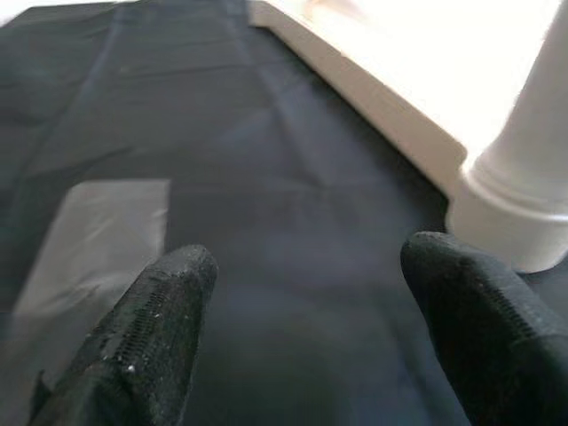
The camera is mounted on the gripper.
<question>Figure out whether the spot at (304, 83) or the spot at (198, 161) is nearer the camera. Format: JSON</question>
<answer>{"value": "spot at (198, 161)"}</answer>
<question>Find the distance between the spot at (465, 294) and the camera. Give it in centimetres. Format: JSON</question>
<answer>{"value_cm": 7.2}</answer>
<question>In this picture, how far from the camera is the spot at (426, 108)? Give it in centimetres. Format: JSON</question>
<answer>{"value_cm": 19.9}</answer>
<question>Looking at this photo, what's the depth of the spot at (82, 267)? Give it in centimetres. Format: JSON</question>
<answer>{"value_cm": 17.3}</answer>
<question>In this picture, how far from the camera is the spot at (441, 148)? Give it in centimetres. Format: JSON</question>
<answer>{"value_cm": 18.6}</answer>
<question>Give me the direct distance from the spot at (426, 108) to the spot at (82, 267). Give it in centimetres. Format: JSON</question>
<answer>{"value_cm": 19.6}</answer>
